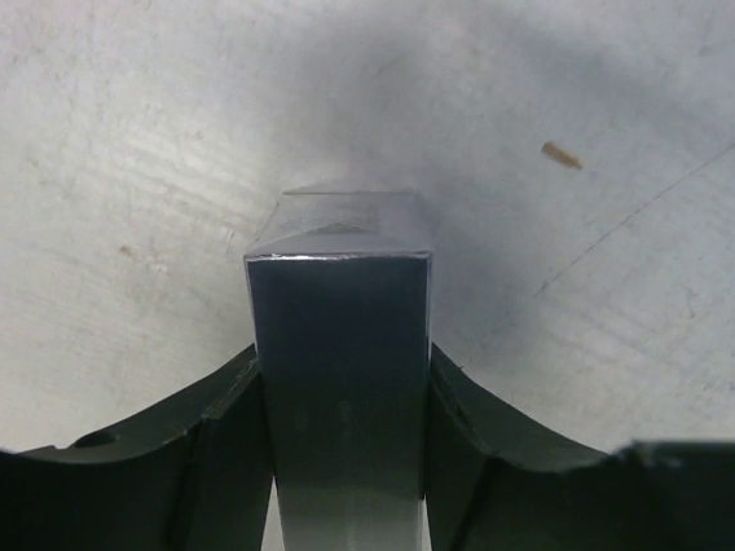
From where this photo was taken, how far away is pixel column 140, row 88? [millimeters]
Answer: 128
From where this photo was taken, how far away is pixel column 233, row 393? [millimeters]
Answer: 98
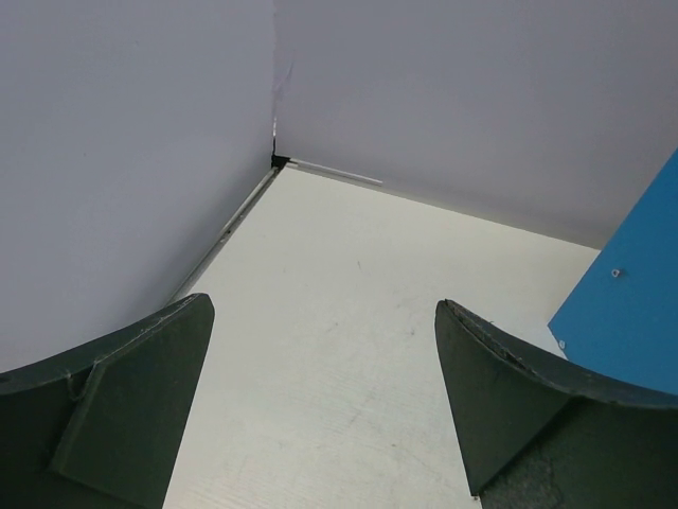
From where this photo was taken, how far away is pixel column 541, row 49? [millimeters]
Answer: 556
From where this photo was taken, how far away is pixel column 604, row 178? [millimeters]
Answer: 653
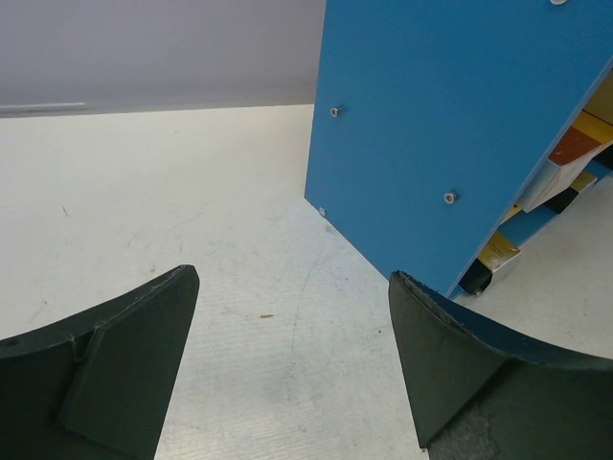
From where this photo was taken, how far away is pixel column 401, row 289? [millimeters]
Answer: 131
From where this photo was taken, how far away is pixel column 287, row 32? [millimeters]
Answer: 547
